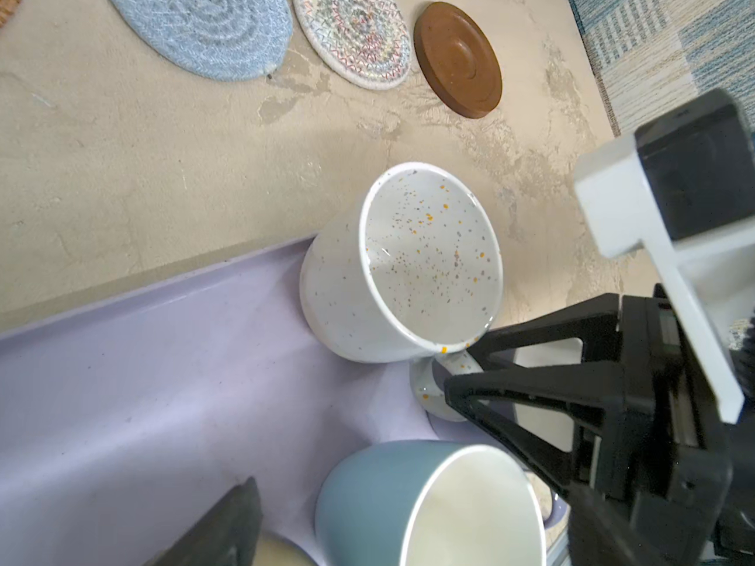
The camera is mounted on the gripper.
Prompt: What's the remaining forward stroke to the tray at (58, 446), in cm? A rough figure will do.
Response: About 6 cm.

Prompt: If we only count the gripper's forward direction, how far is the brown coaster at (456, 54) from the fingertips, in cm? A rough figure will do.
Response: About 38 cm.

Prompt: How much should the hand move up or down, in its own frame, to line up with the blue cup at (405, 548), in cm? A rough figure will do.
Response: 5 cm down.

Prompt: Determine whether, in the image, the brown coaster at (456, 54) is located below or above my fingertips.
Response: Above.

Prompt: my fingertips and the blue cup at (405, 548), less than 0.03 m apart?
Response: No.

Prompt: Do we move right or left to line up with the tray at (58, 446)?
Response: Left.

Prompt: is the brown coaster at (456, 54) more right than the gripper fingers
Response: Yes.

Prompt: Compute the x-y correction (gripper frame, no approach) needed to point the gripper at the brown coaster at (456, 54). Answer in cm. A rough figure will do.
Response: 5 cm right, 10 cm up.

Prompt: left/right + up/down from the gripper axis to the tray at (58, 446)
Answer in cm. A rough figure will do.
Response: 15 cm left, 5 cm down.

